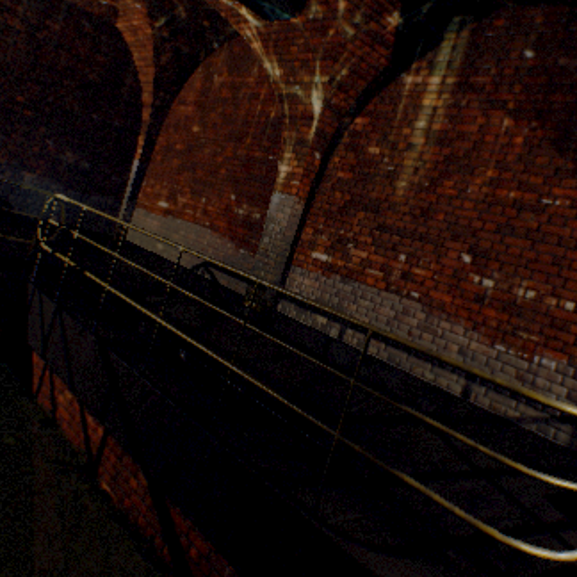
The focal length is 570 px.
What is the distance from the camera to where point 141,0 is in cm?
881

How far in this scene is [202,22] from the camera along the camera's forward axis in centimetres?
921

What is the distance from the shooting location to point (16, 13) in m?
9.08

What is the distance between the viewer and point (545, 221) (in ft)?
17.5

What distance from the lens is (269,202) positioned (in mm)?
8265

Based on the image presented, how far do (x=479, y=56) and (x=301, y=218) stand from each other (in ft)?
9.82

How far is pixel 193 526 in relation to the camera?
4804 mm

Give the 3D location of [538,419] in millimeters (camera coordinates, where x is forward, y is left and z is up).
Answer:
(5146, -2232, -1145)

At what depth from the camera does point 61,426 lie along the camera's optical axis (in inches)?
267

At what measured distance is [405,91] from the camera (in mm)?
6766

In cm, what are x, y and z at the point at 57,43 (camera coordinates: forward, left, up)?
(960, 398, 426)

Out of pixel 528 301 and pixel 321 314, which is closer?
pixel 528 301

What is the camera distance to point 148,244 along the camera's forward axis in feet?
34.6

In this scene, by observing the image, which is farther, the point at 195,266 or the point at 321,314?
the point at 195,266

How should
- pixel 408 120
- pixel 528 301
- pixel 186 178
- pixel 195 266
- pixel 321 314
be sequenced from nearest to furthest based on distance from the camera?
pixel 528 301
pixel 408 120
pixel 321 314
pixel 195 266
pixel 186 178

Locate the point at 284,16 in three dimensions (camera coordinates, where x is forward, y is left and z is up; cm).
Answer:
(681, 5, 337)

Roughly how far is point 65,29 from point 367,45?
5.86m

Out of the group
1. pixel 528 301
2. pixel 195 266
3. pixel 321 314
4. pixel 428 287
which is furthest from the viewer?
pixel 195 266

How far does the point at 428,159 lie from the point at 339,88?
1.60 metres

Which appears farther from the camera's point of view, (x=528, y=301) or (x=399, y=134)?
(x=399, y=134)

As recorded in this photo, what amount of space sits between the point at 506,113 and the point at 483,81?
1.70 feet

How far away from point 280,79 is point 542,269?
170 inches

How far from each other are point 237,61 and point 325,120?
118 inches
